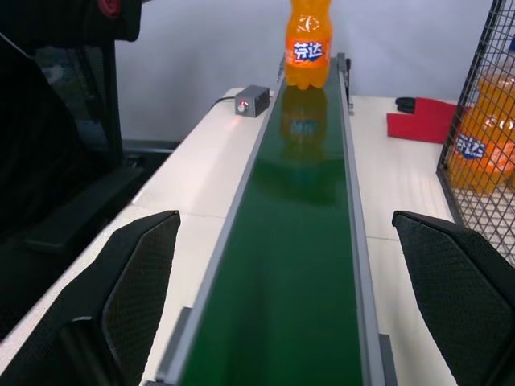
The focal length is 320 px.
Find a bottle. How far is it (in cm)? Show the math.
Position in the image: (310, 27)
Edges: (285, 43), (330, 45)
Span in pixels = √((330 - 285)² + (45 - 43)²) = 45 px
Physical span ≈ 5.9 cm
Distance from the camera = focal length × physical span / span in pixels = 320 × 5.9 / 45 = 42.0 cm
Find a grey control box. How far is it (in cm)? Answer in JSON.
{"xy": [253, 100], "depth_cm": 52.2}
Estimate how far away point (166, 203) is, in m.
0.37
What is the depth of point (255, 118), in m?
0.55
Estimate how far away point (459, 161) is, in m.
0.35
